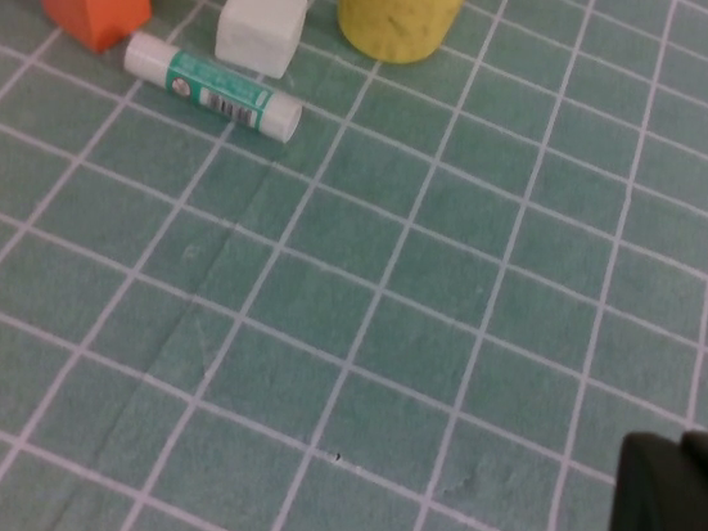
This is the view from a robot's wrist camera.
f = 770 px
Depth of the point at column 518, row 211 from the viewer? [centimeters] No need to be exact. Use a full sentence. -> The range from the camera to the point at column 518, row 211 is 39 cm.
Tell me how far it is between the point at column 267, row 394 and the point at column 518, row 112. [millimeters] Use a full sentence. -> Measured in 3D, the distance from the point at column 267, row 394 to the point at column 518, row 112 is 217 mm.
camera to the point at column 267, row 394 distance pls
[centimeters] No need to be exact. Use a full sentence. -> In this image, the depth of the point at column 267, row 394 is roughly 31 cm.
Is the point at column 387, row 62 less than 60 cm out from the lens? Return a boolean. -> True
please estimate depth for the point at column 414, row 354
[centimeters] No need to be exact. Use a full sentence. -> From the lens, the point at column 414, row 354 is about 34 cm away.
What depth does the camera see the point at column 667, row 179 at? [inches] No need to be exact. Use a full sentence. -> In this image, the depth of the point at column 667, row 179 is roughly 17 in.
